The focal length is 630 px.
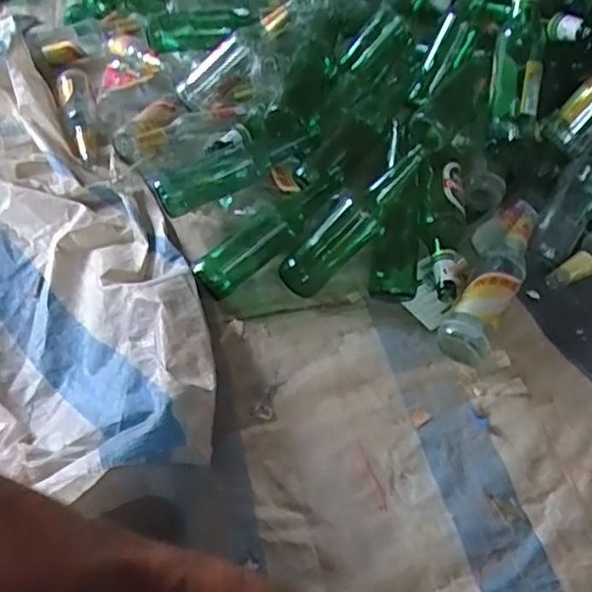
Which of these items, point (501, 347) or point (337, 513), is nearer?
point (337, 513)

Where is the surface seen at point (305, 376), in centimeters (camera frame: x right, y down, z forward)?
(1.4, 11.1, 86.7)

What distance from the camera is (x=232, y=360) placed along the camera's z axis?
2.894 ft

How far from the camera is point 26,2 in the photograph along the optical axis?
74.11 inches

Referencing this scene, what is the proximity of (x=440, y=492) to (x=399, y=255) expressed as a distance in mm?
369

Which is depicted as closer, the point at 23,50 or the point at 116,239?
the point at 116,239

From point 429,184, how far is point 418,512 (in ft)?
1.686

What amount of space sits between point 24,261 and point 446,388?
691 millimetres

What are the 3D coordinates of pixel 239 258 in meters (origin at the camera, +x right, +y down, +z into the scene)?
(-0.086, -0.056, 0.950)

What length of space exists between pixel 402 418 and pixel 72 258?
582mm

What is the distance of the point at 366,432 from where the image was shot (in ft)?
2.642

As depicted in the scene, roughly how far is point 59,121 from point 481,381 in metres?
1.034

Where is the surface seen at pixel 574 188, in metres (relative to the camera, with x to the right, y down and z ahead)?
(0.442, -0.170, 1.000)

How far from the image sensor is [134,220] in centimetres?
107.3

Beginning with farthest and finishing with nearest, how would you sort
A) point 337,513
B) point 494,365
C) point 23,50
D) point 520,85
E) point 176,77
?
point 23,50 → point 176,77 → point 520,85 → point 494,365 → point 337,513

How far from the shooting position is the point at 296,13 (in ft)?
3.862

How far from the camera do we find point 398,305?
3.151ft

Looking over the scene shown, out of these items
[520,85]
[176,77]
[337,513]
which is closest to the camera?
[337,513]

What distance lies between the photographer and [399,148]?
3.254 ft

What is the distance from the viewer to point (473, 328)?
869 mm

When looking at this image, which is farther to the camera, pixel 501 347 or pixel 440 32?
pixel 440 32

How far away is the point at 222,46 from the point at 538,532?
0.983 metres

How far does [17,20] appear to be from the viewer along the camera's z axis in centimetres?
173.4
